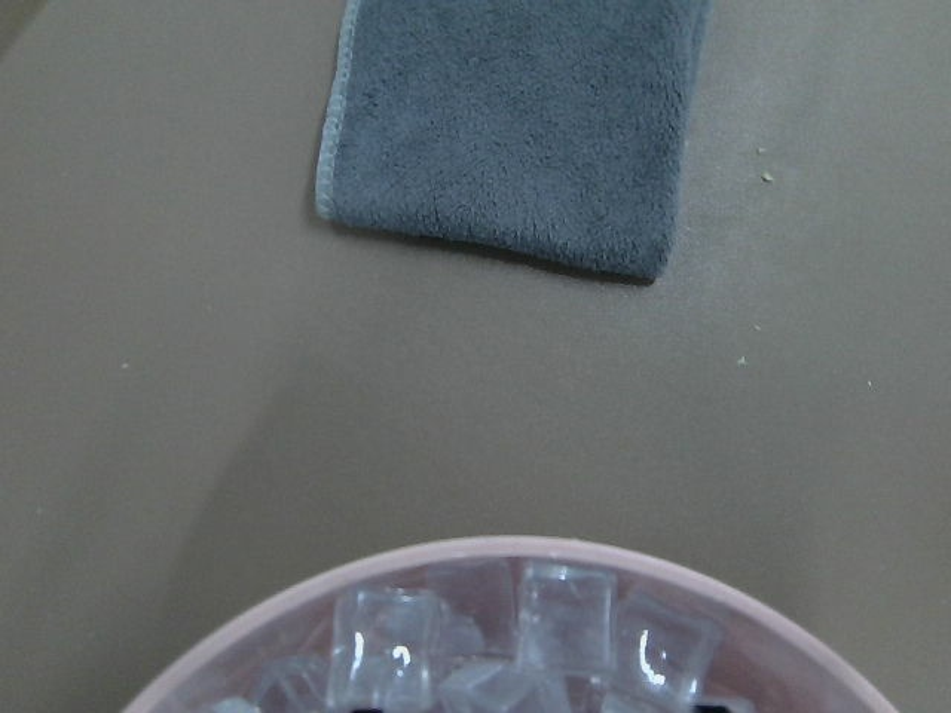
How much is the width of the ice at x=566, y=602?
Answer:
Looks like 24 mm.
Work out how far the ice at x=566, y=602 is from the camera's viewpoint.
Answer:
It's about 172 mm away.
